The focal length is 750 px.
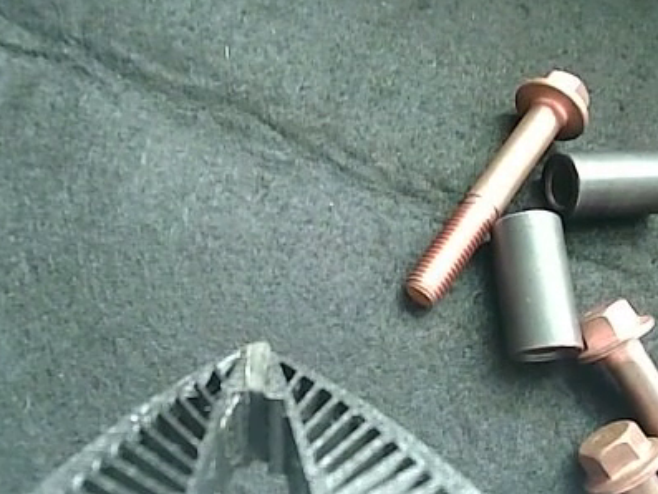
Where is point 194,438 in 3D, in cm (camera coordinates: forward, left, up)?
(10.4, 1.9, -2.7)

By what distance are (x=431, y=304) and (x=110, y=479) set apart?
9.3cm

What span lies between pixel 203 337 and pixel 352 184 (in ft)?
0.167

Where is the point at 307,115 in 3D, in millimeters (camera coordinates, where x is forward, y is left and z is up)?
(181, 5, 32)

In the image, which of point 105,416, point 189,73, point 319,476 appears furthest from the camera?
point 189,73

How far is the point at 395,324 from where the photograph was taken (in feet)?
0.556

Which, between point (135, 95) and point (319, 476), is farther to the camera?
point (135, 95)

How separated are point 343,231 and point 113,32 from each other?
7.0 centimetres

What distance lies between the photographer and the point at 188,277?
0.160m

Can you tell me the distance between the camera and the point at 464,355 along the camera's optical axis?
6.77 inches

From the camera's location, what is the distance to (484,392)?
0.170 metres

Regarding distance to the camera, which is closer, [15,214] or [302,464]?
[302,464]

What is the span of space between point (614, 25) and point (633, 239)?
0.065m

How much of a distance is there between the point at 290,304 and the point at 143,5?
3.13 inches

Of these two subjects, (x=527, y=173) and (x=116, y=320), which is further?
(x=527, y=173)

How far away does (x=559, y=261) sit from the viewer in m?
0.170

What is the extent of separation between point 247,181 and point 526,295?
0.068 m

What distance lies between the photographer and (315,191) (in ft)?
0.573

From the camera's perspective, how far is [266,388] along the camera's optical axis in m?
0.117

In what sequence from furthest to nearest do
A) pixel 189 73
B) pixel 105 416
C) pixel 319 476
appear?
pixel 189 73 > pixel 105 416 > pixel 319 476

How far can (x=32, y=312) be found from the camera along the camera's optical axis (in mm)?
150

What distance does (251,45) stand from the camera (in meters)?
0.183

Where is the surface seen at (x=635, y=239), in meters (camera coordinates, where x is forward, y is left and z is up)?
(0.196, -0.080, 0.002)
